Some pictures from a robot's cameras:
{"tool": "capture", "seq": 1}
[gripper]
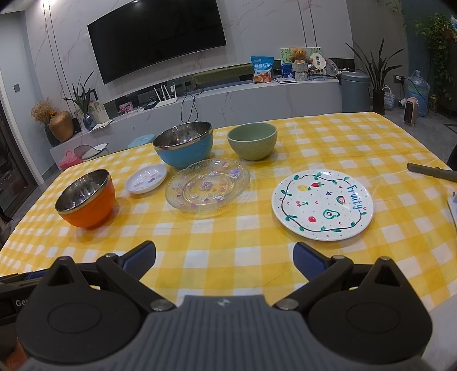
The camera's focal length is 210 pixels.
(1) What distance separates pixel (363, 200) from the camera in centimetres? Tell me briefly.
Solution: 25.0 centimetres.
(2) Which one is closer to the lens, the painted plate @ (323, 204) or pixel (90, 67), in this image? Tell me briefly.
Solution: The painted plate @ (323, 204) is closer.
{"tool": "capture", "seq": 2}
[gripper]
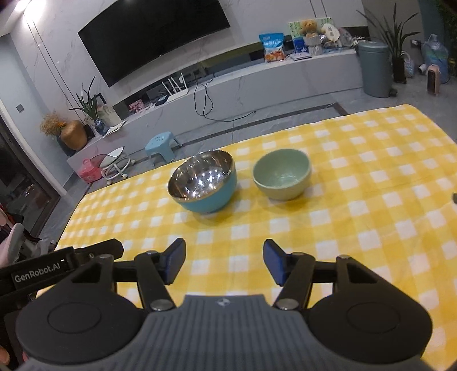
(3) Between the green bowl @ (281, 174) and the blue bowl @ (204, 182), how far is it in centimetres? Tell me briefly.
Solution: About 13.7 centimetres, straight-line.
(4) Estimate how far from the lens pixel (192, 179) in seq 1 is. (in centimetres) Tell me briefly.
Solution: About 38.8 centimetres.
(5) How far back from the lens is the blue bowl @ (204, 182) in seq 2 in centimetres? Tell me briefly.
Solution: About 38.3 centimetres from the camera.
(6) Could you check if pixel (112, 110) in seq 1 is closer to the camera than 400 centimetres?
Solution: yep
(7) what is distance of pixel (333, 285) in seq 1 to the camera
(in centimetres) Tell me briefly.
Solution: Somewhere near 6.7 centimetres.
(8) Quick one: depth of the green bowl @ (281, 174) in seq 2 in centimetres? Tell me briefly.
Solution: The green bowl @ (281, 174) in seq 2 sits about 36.2 centimetres away.
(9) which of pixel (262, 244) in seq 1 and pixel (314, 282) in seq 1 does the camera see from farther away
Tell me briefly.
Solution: Pixel (262, 244) in seq 1 is farther.
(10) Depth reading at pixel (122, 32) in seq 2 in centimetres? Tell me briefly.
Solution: Somewhere near 118.1 centimetres.
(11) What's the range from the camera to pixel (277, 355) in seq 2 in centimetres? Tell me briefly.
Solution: Somewhere near 3.7 centimetres.
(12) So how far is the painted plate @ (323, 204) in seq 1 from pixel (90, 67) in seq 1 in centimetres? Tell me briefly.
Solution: approx 224.6 centimetres
